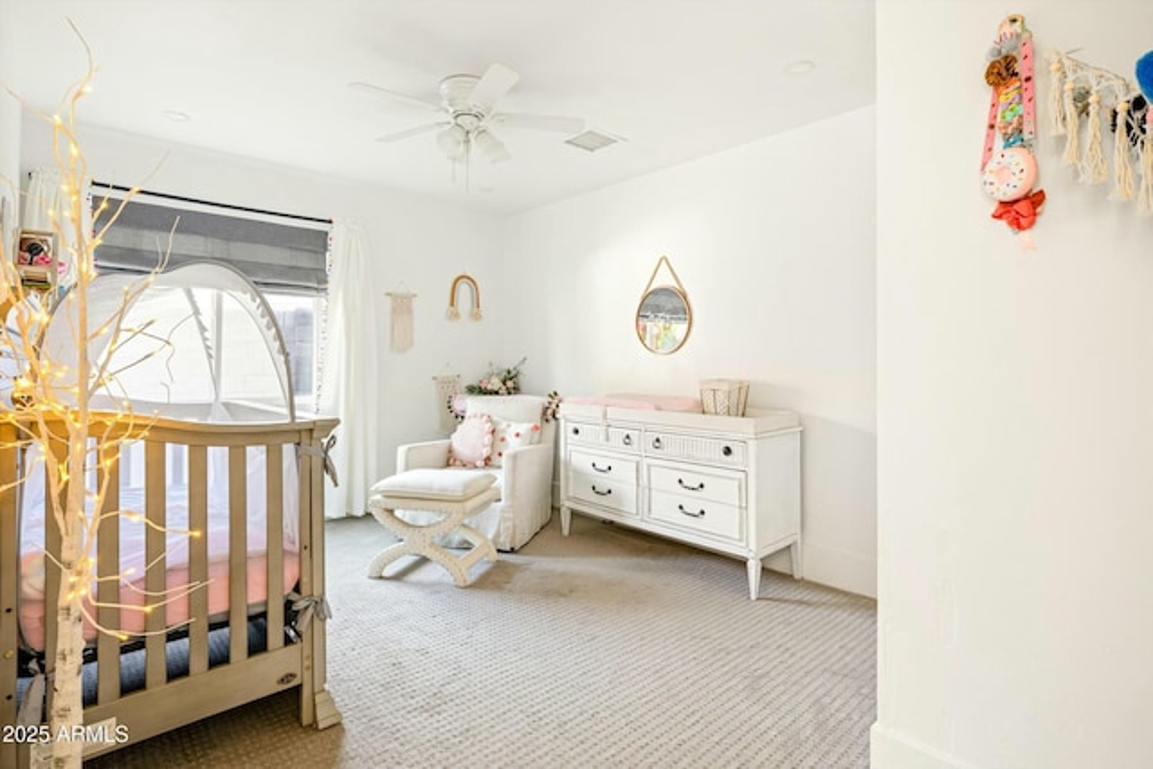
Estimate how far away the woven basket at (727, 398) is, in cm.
323.0
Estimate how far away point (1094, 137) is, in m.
1.293
